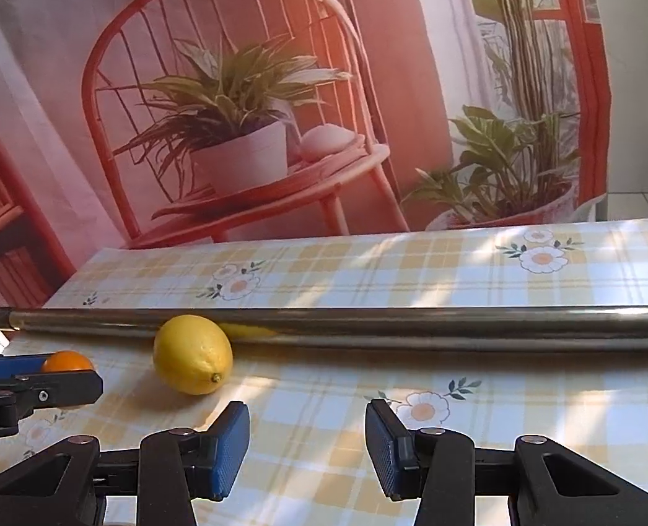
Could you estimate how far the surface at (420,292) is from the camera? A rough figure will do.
35 centimetres

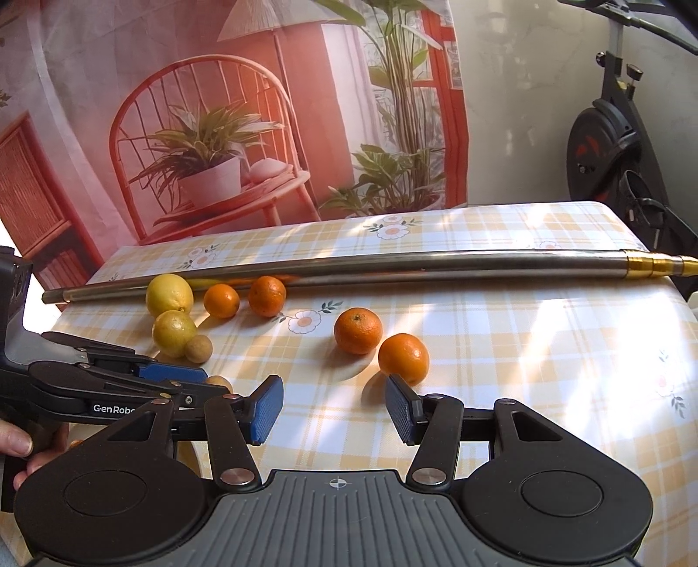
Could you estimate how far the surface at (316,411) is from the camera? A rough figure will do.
23 centimetres

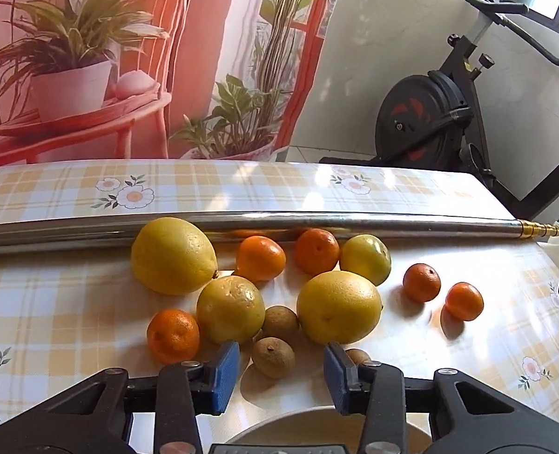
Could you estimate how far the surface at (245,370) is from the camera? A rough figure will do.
22 centimetres

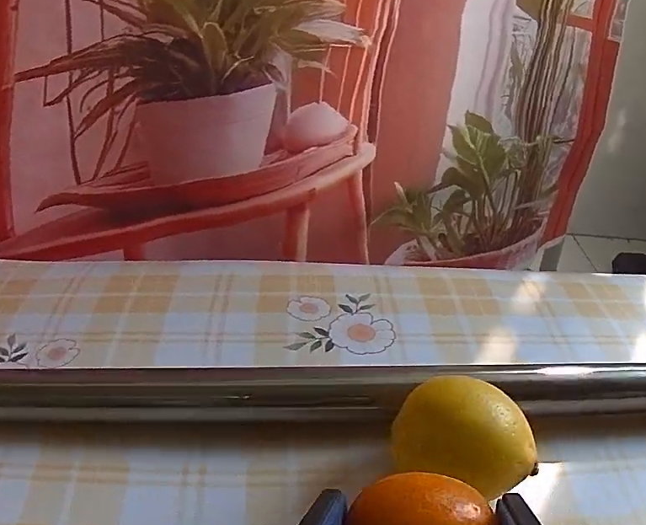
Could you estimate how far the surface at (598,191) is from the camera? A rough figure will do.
143 centimetres

